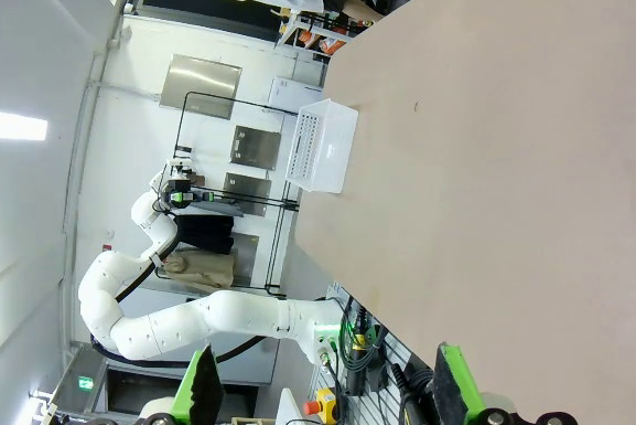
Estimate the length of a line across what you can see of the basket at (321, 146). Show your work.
Actual size ~ 20.0 cm
Opposite edges: (311, 192), (331, 101)
Size in the image = sqrt((331 - 311)**2 + (192 - 101)**2) = 93 px
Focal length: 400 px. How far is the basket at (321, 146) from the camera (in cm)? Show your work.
Distance = focal length * actual size / size in the image = 400 * 20.0 / 93 = 86.0 cm
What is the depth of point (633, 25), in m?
0.25
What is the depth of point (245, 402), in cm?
511.3
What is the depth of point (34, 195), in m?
2.52
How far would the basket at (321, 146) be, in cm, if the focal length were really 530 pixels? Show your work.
Distance = focal length * actual size / size in the image = 530 * 20.0 / 93 = 114.0 cm
